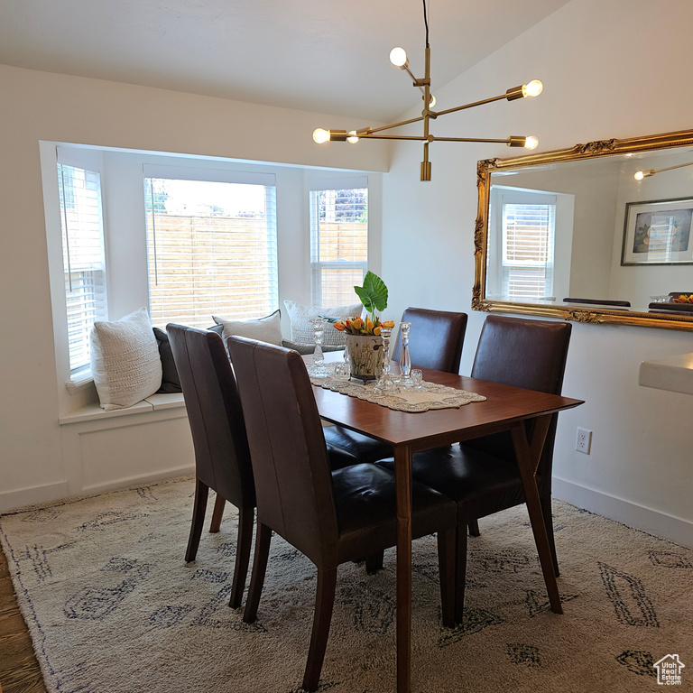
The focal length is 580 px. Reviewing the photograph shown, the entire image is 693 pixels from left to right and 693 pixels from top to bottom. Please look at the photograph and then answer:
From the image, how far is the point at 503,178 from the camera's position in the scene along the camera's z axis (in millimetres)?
3373

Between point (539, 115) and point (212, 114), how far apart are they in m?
1.87

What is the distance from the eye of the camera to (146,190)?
12.6 ft

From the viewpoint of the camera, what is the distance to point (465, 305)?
370 cm

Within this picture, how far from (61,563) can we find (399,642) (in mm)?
1597

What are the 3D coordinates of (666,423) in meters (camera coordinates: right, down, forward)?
(1.52, 0.37, 2.73)

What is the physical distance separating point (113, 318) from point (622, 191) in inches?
121

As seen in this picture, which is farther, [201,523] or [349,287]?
[349,287]

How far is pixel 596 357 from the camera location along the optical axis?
2986 millimetres

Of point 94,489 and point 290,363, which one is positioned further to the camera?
point 94,489

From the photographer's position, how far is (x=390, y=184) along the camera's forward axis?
4.27 m

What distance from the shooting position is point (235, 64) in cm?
312

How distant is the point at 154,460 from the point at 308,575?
4.69 feet

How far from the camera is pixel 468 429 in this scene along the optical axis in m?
1.87

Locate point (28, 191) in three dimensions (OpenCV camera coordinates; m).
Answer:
(-1.60, -0.78, 2.90)

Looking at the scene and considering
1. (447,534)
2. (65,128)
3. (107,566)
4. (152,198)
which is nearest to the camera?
(447,534)

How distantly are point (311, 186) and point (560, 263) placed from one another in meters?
2.11

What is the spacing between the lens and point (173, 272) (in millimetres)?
4027

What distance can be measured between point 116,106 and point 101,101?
79mm

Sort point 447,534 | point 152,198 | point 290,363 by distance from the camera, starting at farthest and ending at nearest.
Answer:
1. point 152,198
2. point 447,534
3. point 290,363

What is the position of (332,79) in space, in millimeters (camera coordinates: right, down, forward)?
(-84, -1599, 3455)

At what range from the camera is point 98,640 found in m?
2.01

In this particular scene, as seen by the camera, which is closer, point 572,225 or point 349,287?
point 572,225
